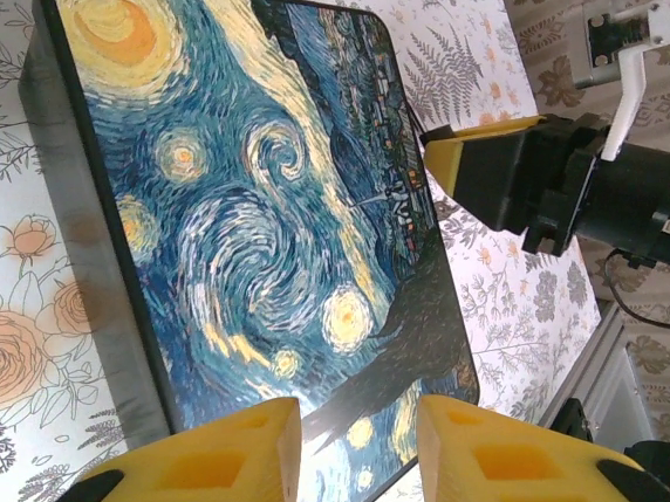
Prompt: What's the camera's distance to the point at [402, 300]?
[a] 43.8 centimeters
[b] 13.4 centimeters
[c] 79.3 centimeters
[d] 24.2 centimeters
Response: d

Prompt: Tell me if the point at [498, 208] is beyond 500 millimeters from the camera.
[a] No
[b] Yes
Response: a

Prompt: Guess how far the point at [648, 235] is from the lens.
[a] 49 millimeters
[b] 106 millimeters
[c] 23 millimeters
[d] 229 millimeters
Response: d

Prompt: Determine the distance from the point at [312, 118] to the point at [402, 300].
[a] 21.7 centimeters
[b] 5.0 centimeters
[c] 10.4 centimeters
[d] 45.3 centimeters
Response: c

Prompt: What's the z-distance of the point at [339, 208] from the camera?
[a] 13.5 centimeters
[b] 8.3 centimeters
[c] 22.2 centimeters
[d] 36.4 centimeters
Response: c

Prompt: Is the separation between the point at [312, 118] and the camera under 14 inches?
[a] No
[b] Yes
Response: b

